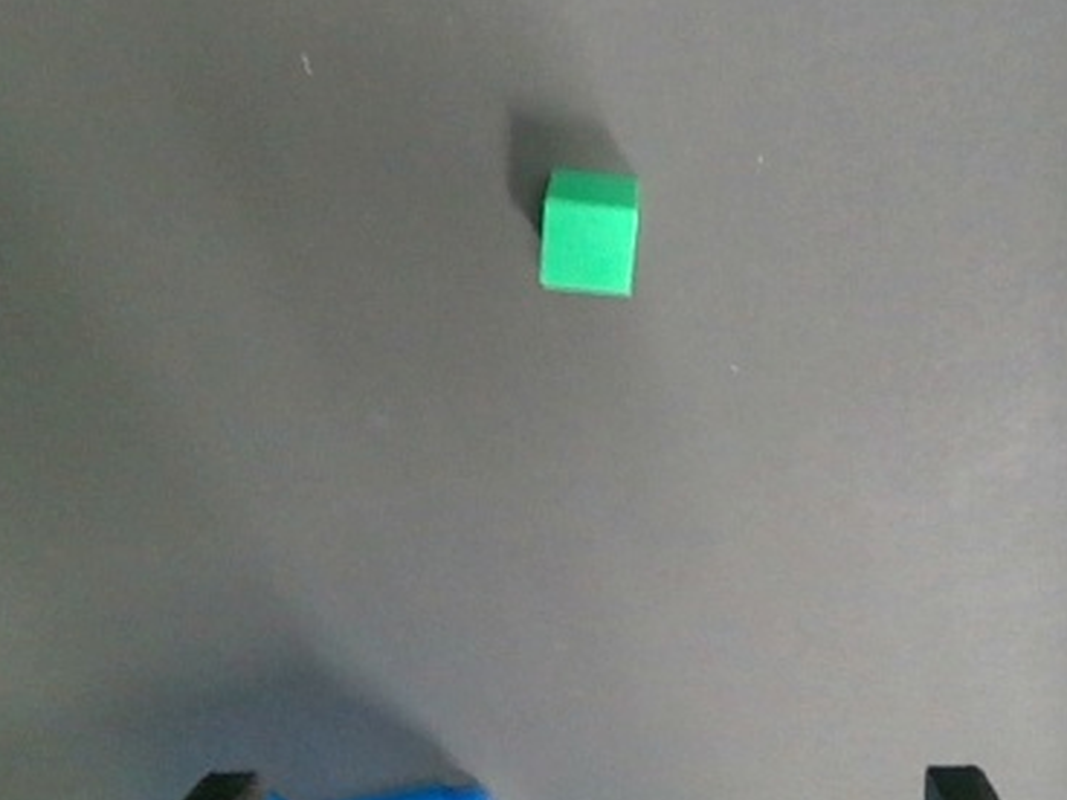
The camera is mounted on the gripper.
Set the gripper width for the green cube: how wide is it?
approximately 3.5 centimetres
I'd like the distance from the camera to the green cube.
approximately 42.5 centimetres
